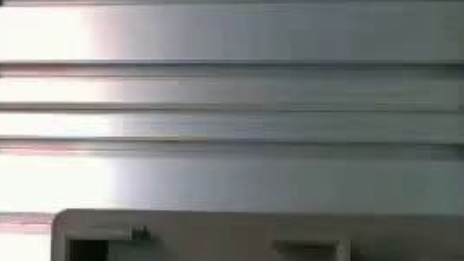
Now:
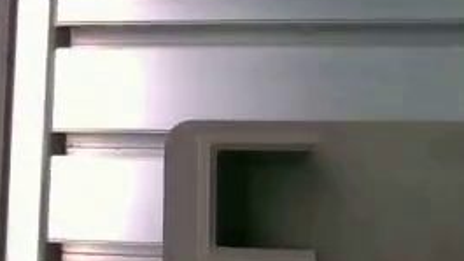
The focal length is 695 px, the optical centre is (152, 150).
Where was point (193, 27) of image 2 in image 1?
[74, 142]
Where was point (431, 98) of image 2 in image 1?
[233, 196]
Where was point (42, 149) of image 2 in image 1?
out of view
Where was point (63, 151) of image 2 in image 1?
out of view
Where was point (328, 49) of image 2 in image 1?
[164, 160]
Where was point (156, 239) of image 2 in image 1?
out of view
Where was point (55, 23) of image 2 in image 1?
out of view
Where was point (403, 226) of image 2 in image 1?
out of view
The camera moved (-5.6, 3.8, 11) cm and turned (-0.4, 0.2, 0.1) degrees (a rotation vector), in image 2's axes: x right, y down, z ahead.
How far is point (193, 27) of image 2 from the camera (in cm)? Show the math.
In image 1: (74, 142)
Lens distortion: small
With the camera's turn undone = (74, 142) rotated by (0.4, -0.2, -0.1) degrees = (72, 137)
Parallax in x = 72 − 193 = -121 px
Pixels from centre = 72 − 152 = -80 px
Depth = (focal length × move right − pixels from centre × move ahead) / parallax = (695 × (-5.6) − (-80) × 11) / (-121) = (-3892 − (-880)) / (-121) = -3012 / (-121) = 24.9 cm
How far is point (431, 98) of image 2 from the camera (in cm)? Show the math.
In image 1: (233, 196)
Lens distortion: small
With the camera's turn undone = (233, 196) rotated by (0.4, -0.2, -0.1) degrees = (231, 191)
Parallax in x = 231 − 431 = -200 px
Pixels from centre = 231 − 152 = 79 px
Depth = (focal length × move right − pixels from centre × move ahead) / parallax = (695 × (-5.6) − 79 × 11) / (-200) = (-3892 − 869) / (-200) = -4761 / (-200) = 23.8 cm
